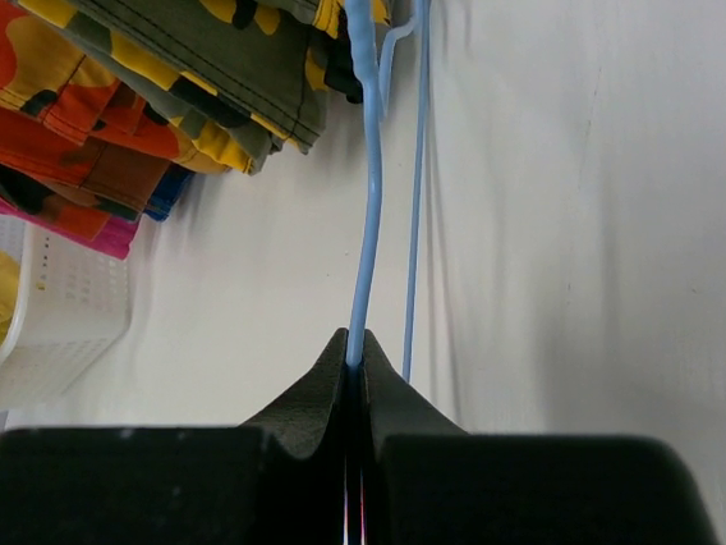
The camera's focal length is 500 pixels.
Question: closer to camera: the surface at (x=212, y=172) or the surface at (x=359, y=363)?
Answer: The surface at (x=359, y=363) is the nearer one.

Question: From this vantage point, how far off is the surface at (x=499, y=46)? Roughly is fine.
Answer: About 26 centimeters from the camera.

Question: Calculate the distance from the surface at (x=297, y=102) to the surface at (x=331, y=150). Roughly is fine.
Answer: I'd say 7 centimeters.

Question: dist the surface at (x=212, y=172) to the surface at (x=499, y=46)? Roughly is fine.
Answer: It's about 26 centimeters.

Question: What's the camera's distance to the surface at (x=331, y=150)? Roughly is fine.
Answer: Depth: 33 centimeters.

